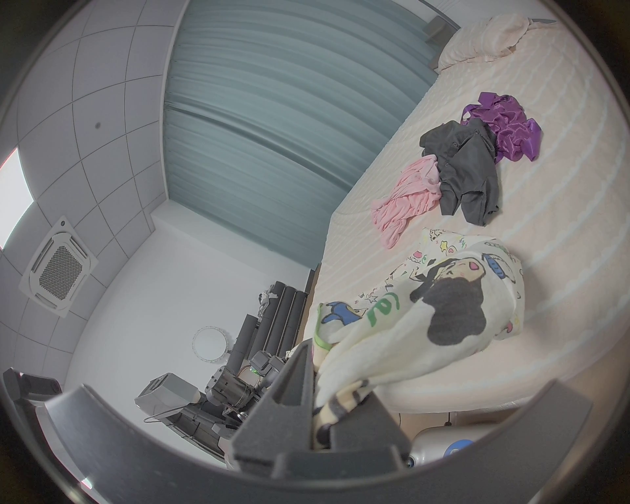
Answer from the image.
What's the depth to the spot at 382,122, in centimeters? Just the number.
117.6
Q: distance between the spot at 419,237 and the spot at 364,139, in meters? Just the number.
1.313
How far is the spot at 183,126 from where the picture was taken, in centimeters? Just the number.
141.1
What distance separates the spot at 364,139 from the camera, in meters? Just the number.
1.323
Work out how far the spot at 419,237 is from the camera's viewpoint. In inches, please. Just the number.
17.7
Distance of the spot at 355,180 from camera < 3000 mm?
yes
